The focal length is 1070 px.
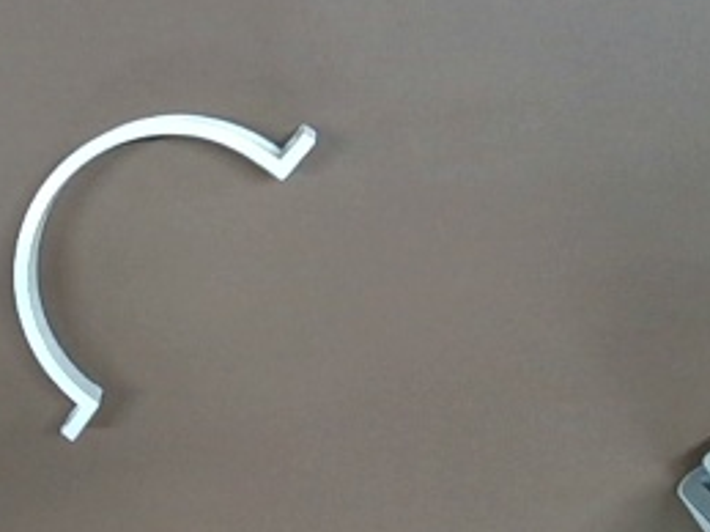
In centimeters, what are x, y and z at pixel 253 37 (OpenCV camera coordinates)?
(-5.0, -11.2, 51.6)

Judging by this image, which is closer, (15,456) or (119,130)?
(119,130)

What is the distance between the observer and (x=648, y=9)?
53.6 cm

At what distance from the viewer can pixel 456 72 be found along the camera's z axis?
1.745 feet

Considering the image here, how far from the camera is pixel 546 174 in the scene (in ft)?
1.796

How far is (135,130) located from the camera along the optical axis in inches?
20.11

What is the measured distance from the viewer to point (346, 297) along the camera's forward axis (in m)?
0.549

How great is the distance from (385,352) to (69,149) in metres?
0.191

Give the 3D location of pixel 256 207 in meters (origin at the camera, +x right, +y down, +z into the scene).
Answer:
(-0.050, -0.030, 0.534)

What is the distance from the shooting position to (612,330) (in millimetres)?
568

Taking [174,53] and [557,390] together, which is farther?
[557,390]

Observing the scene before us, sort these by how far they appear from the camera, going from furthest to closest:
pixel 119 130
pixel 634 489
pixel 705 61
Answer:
pixel 634 489 → pixel 705 61 → pixel 119 130

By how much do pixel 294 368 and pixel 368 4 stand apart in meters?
0.187

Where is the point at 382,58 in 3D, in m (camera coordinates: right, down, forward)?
(0.012, -0.102, 0.526)

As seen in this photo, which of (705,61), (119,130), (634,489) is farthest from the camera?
(634,489)

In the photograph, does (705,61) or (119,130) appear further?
(705,61)

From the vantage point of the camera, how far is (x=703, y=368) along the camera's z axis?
0.577 metres

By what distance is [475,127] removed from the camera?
1.766ft

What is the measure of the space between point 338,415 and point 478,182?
0.139 m

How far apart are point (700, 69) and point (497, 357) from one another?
6.81 inches

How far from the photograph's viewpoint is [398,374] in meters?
0.560

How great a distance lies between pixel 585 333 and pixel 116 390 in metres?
0.243

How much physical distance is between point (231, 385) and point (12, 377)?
115mm
